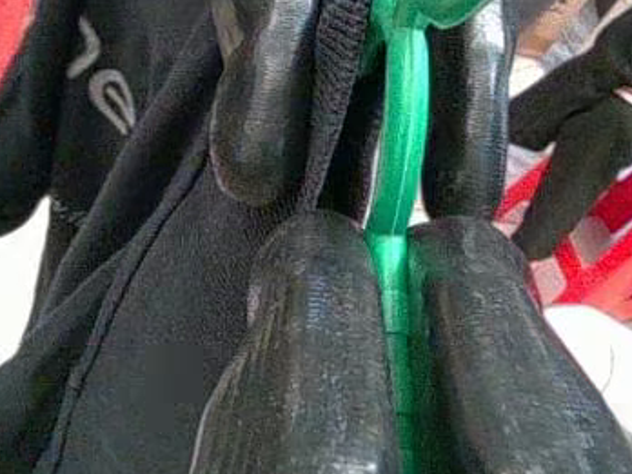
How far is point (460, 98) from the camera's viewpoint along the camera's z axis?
11.7 centimetres

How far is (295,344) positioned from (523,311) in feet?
0.074

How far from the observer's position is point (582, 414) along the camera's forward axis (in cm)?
6.1

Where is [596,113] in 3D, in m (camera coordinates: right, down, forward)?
(0.419, -0.183, 1.077)

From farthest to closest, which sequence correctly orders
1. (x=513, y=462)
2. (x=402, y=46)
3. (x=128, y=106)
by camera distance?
(x=128, y=106)
(x=402, y=46)
(x=513, y=462)

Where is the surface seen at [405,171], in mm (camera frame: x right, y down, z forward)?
(11, -8, 86)

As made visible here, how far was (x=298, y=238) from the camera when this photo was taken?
0.270ft

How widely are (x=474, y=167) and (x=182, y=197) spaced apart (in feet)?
0.268

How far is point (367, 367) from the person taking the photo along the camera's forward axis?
0.065 meters

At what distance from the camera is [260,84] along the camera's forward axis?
4.24 inches

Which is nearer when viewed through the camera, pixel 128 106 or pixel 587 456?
pixel 587 456

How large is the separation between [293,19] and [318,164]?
0.023 metres

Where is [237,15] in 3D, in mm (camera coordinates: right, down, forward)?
(-13, -37, 122)

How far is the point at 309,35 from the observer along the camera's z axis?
0.377ft

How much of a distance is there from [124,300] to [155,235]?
0.082 feet

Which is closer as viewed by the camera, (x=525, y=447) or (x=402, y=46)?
(x=525, y=447)

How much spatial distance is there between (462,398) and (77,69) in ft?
0.982

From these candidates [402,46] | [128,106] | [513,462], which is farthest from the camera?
[128,106]

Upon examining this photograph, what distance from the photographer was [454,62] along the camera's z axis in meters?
0.120

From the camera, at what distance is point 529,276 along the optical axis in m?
0.081

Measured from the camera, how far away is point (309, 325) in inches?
2.66
